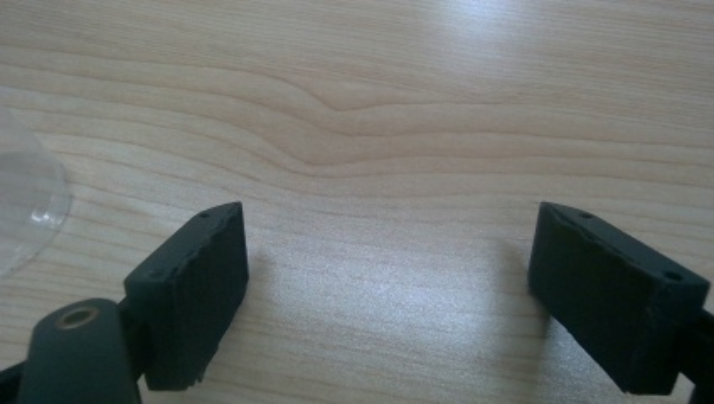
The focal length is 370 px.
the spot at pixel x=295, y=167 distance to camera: 12 cm
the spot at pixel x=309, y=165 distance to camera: 12 cm
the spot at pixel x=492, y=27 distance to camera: 15 cm
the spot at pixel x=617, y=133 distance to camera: 13 cm
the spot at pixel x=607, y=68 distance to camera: 14 cm
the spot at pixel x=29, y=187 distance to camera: 10 cm
